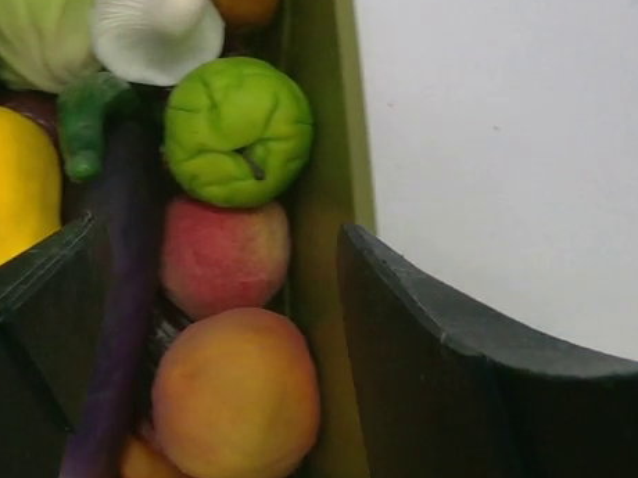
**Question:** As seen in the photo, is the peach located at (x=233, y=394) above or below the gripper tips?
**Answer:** below

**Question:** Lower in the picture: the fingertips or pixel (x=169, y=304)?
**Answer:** pixel (x=169, y=304)

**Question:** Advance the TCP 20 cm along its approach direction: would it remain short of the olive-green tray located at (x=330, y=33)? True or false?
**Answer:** false

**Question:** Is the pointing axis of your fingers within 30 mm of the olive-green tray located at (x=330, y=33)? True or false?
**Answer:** false

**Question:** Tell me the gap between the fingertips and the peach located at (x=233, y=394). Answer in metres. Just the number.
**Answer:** 0.110

